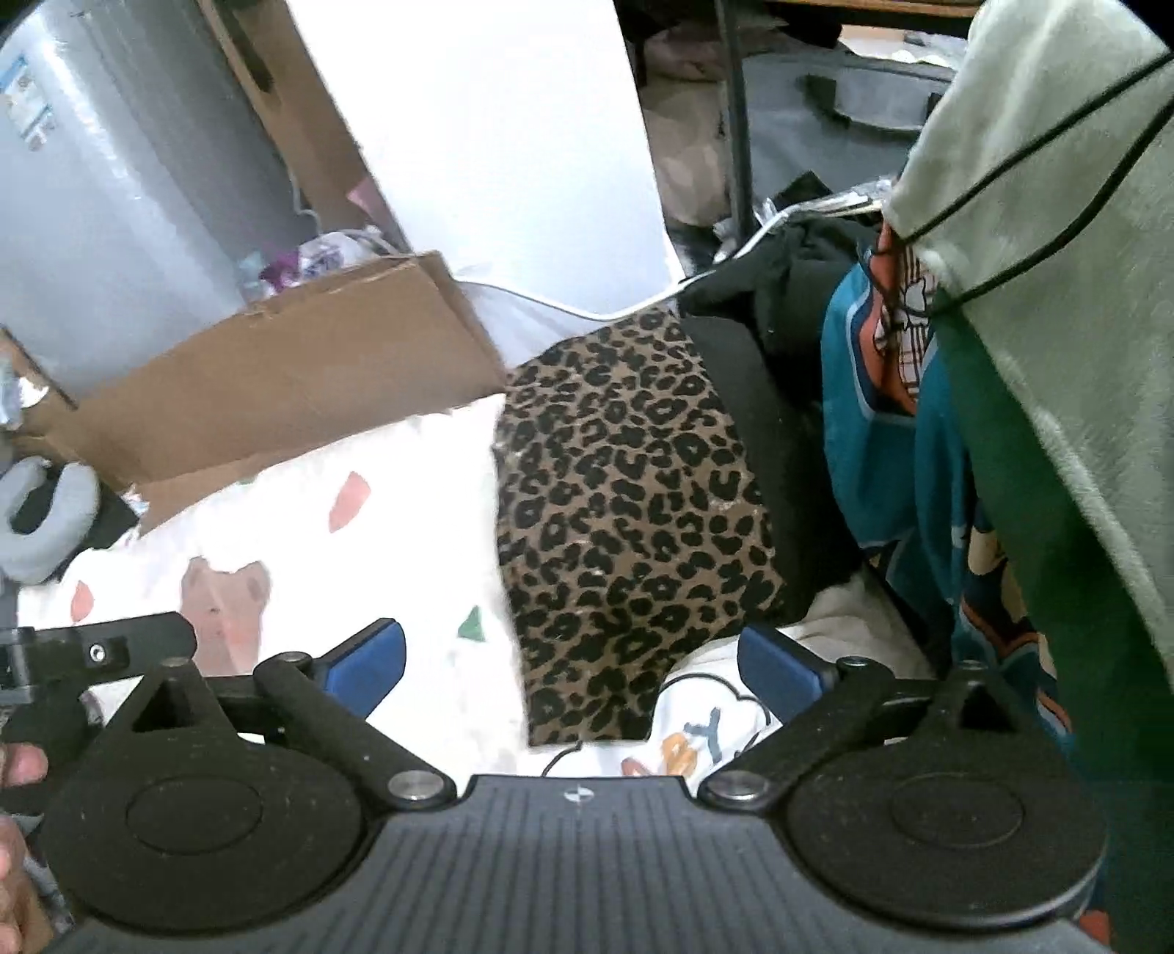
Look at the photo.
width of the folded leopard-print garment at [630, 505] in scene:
0.199 m.
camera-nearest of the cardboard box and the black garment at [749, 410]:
The black garment.
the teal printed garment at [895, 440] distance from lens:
0.279 m.
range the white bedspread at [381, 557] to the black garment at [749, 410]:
0.369 m.
